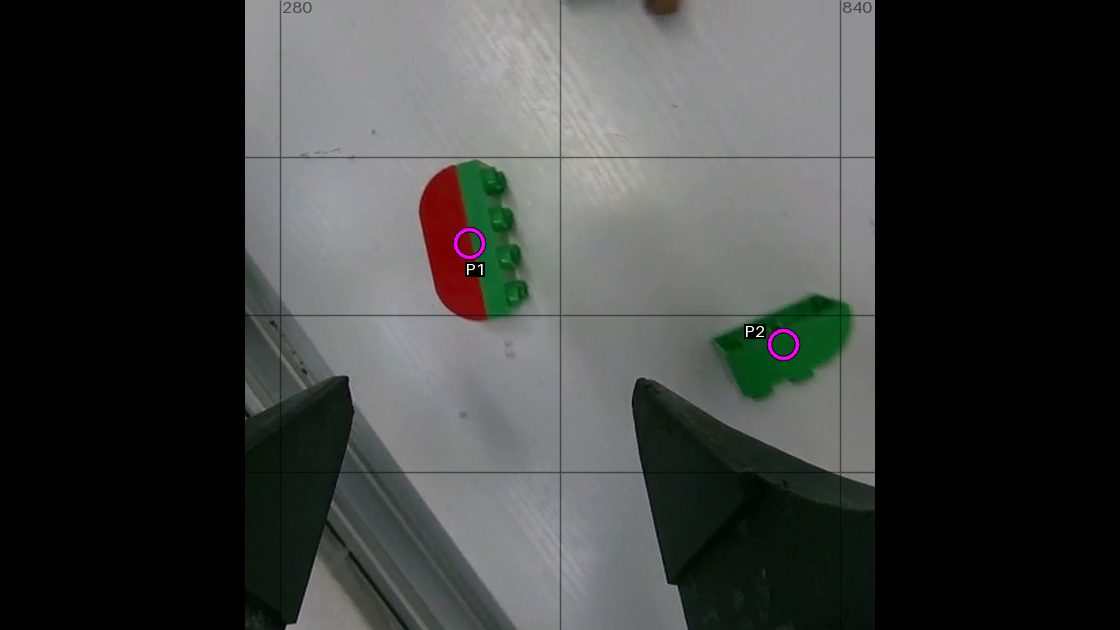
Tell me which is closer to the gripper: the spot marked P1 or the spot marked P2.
The spot marked P1

